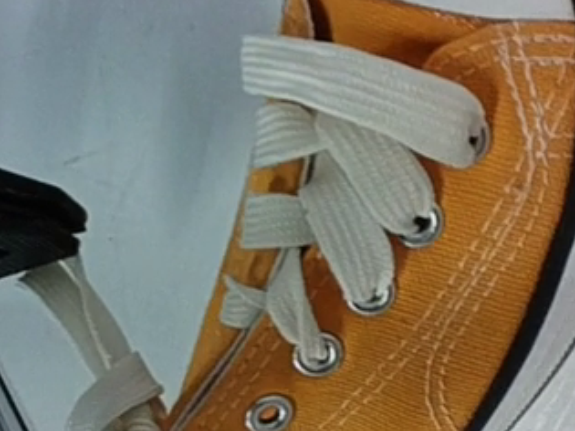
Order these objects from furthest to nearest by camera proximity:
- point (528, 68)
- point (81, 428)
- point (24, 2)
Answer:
point (24, 2) → point (81, 428) → point (528, 68)

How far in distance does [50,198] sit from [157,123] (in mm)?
131

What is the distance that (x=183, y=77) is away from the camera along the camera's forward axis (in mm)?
235

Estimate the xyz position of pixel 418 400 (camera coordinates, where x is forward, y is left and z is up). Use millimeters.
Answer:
(118, -26, -36)

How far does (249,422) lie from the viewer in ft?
0.403

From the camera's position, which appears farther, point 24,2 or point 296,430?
point 24,2

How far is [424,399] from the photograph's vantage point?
4.60 inches

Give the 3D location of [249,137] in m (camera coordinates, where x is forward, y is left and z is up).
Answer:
(0.208, 0.013, 0.026)

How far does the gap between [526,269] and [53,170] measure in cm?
29.0

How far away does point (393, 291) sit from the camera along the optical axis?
0.379 feet

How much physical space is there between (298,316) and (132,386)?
1.55 inches

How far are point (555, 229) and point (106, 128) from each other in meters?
0.228

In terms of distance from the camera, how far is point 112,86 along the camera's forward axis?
0.279 meters

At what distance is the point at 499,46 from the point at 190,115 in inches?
6.01

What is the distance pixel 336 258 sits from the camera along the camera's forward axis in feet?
0.366

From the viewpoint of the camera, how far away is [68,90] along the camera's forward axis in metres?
0.318

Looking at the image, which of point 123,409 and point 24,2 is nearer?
point 123,409

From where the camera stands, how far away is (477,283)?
0.110 meters

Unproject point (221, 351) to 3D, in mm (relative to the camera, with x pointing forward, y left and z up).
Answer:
(124, 13, -27)

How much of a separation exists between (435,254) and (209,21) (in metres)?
0.145

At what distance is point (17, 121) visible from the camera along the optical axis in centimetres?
38.4

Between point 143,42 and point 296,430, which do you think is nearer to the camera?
point 296,430

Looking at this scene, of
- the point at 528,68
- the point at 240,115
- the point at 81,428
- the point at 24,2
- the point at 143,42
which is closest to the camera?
the point at 528,68
